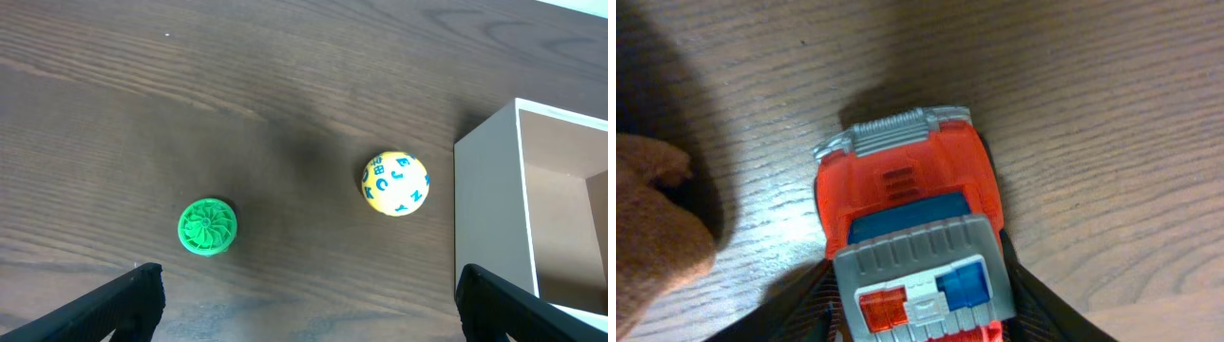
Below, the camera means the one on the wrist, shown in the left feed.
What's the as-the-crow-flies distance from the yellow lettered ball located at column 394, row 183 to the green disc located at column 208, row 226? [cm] Around 17.4 centimeters, point to point.
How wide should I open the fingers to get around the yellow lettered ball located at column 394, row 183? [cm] roughly 6.2 centimeters
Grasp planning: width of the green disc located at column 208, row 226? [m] About 0.052 meters.
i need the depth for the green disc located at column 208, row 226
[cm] 27.8 centimeters from the camera.
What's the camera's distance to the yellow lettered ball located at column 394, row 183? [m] The depth is 0.284 meters.
